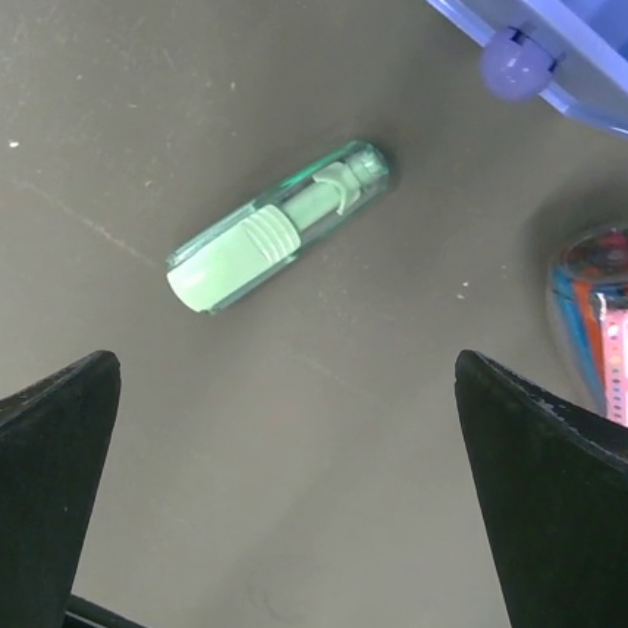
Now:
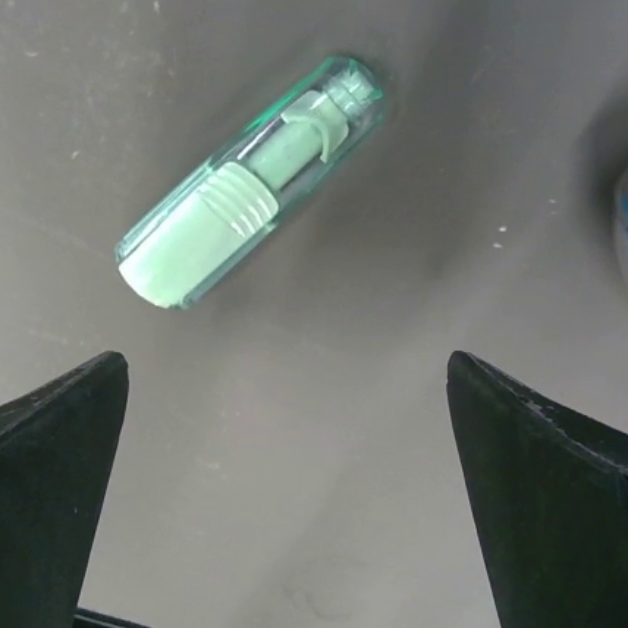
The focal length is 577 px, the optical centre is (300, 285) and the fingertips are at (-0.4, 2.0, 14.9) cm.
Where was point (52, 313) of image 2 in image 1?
[99, 306]
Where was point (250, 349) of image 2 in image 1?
[256, 357]
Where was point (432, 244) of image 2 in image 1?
[412, 288]
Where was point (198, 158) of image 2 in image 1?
[243, 199]
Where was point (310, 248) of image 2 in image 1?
[318, 279]
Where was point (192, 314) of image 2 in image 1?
[217, 320]
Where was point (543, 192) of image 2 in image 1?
[496, 260]
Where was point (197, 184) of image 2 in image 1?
[242, 217]
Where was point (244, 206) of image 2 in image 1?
[275, 239]
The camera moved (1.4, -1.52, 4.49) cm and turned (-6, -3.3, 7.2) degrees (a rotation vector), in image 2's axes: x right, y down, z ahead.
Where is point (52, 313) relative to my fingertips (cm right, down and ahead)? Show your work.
Match in image 1: (99, 306)
Lens distortion: small
Corrected for the turn = (99, 306) rotated by (6, 3.3, -7.2) degrees = (136, 268)
Shift in x = 136 - 52 = 84 px
Pixels from centre = 136 - 300 = -164 px
Depth = (focal length * move right - pixels from centre * move ahead) / shift = (577 * 1.4 - (-164) * 4.49) / 84 = (807.8 - (-736.36)) / 84 = 1544.16 / 84 = 18.4 cm
Right of the camera = (x - centre x) * depth / focal length = (52 - 300) * 18.4 / 577 = -7.9 cm
Down from the camera = (y - centre y) * depth / focal length = (313 - 285) * 18.4 / 577 = 0.9 cm
From the fingertips = (right, down, depth) - fingertips = (-7.9, 0.9, 18.4) - (-0.4, 2.0, 14.9) = (-7.5, -1.1, 3.5) cm
Between the fingers? no
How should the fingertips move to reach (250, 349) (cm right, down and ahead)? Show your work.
Match in image 1: (256, 357)
Lens distortion: small
Corrected for the turn = (256, 357) rotated by (6, 3.3, -7.2) degrees = (295, 299)
Shift in y = 299 - 349 = -50 px
Pixels from centre = 299 - 285 = 14 px
Depth = (focal length * move down - pixels from centre * move ahead) / shift = (577 * (-1.52) - 14 * 4.49) / (-50) = (-877.04 - 62.86) / (-50) = -939.9 / (-50) = 18.8 cm
Right of the camera = (x - centre x) * depth / focal length = (250 - 300) * 18.8 / 577 = -1.6 cm
Down from the camera = (y - centre y) * depth / focal length = (349 - 285) * 18.8 / 577 = 2.1 cm
From the fingertips = (right, down, depth) - fingertips = (-1.6, 2.1, 18.8) - (-0.4, 2.0, 14.9) = (-1.2, 0.1, 3.9) cm
Between the fingers? no
